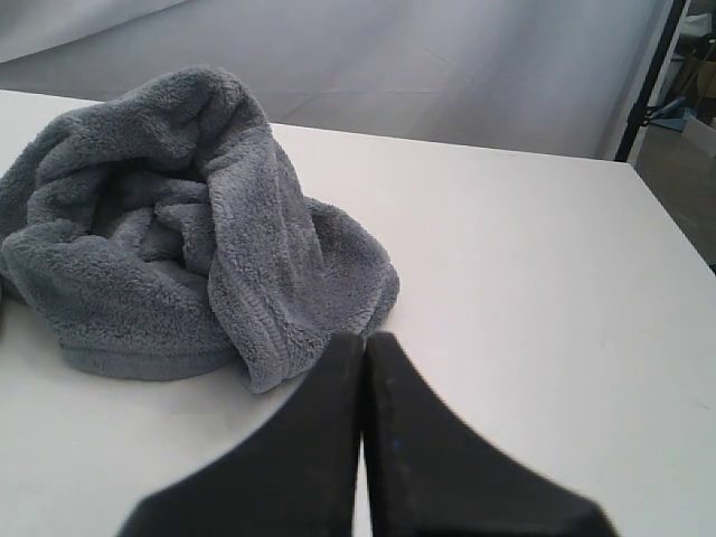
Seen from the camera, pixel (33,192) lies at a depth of 0.39m.
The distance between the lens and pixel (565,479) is 0.31m.
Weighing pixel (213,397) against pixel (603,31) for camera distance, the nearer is pixel (213,397).
